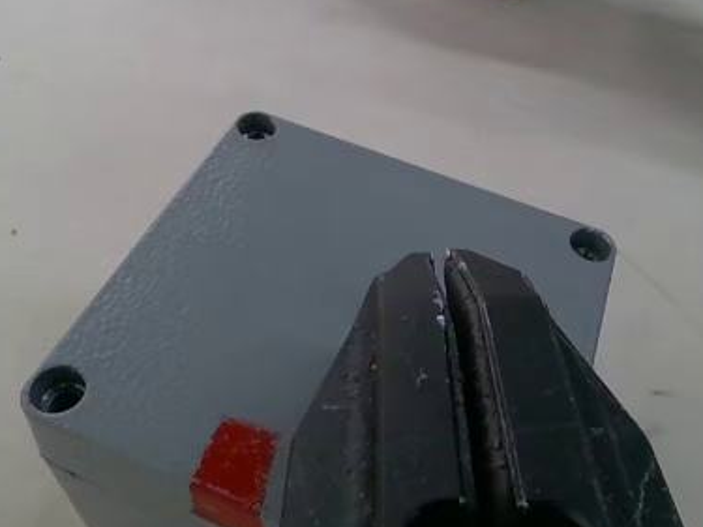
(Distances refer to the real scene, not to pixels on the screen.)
Operator: Measure the point at x=209, y=160 to the point at x=334, y=190, straight line. Roughly is fine. Spell it out.
Robot: Twenty-four millimetres
Operator: Guess how far the point at x=334, y=190 is from the lens. Roughly is fine. Spell it out.
Robot: One hundred thirty-five millimetres
Operator: I want to know how far the point at x=173, y=526 is from the point at x=565, y=242. Roughly is fine. Spell it out.
Robot: Seventy-nine millimetres
Operator: What's the z-distance of the point at x=426, y=346 from the camera? Roughly is fine. Spell it out.
Robot: Seventy-two millimetres
Operator: Are the camera and the point at x=173, y=526 less than 200 millimetres apart?
Robot: Yes
Operator: How far away does the point at x=565, y=242 sit from the point where this was shot? Roughly is fine. Spell it out.
Robot: One hundred thirty millimetres
Operator: What's the front-to-back distance from the point at x=469, y=432 to the point at x=209, y=160, relative to the camera? Roughly is fine. Spell it out.
Robot: Seventy millimetres
